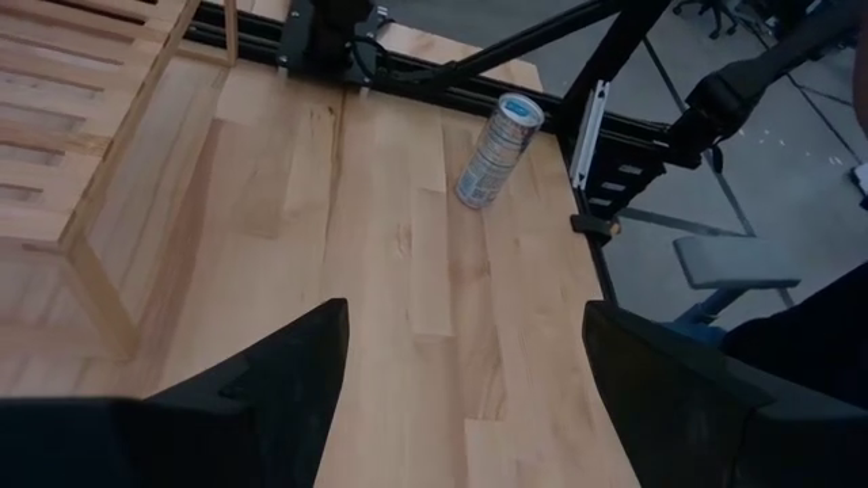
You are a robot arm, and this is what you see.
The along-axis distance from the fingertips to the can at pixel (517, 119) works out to 36.8 centimetres.
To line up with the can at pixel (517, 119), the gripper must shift right.
